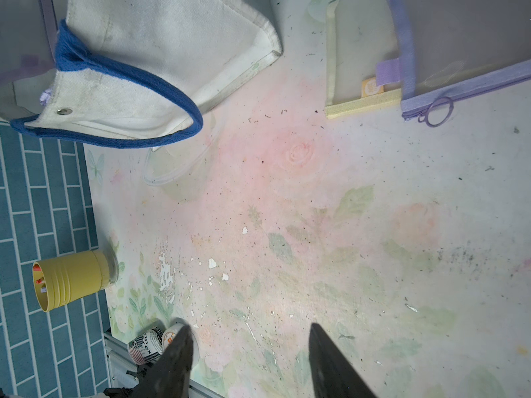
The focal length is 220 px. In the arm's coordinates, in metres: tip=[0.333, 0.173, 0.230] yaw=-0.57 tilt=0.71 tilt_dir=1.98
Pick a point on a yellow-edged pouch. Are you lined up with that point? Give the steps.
Yellow-edged pouch: at (353, 68)
Spot straight below the gripper: (351, 237)
Error right in the picture ~ -0.004 m
Error up in the picture ~ 0.182 m
Picture right, in the arm's axes = (cos(yaw), sin(yaw)) = (cos(-0.57), sin(-0.57)) = (0.842, -0.540)
Picture up, in the arm's axes = (-sin(yaw), cos(yaw)) = (0.540, 0.842)
Move = error right * picture right + error up * picture up = -0.004 * (0.842, -0.540) + 0.182 * (0.540, 0.842) = (0.095, 0.155) m
New position = tip + move = (0.333, 0.173) + (0.095, 0.155) = (0.428, 0.328) m
Distance to move = sqrt(0.095**2 + 0.155**2) = 0.182 m
Lined up (within 0.02 m)? 0.182 >= 0.02, so no
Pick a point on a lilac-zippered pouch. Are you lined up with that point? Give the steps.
Lilac-zippered pouch: at (475, 51)
Spot straight below the gripper: (351, 237)
Error right in the picture ~ 0.096 m
Error up in the picture ~ 0.169 m
Picture right, in the arm's axes = (cos(yaw), sin(yaw)) = (cos(-0.57), sin(-0.57)) = (0.842, -0.540)
Picture up, in the arm's axes = (-sin(yaw), cos(yaw)) = (0.540, 0.842)
Move = error right * picture right + error up * picture up = 0.096 * (0.842, -0.540) + 0.169 * (0.540, 0.842) = (0.172, 0.090) m
New position = tip + move = (0.333, 0.173) + (0.172, 0.090) = (0.505, 0.263) m
Distance to move = sqrt(0.172**2 + 0.090**2) = 0.194 m
Lined up (within 0.02 m)? 0.194 >= 0.02, so no
